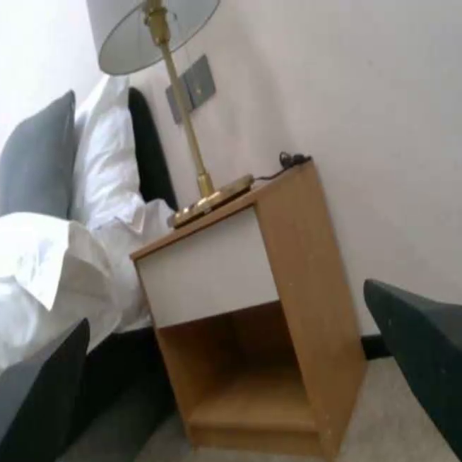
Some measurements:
Q: Confirm or deny: the nightstand is wider than 69 cm.
A: No.
Q: What's the depth of the nightstand in this frame? (Unit: centimetres)
A: 68.9 cm.
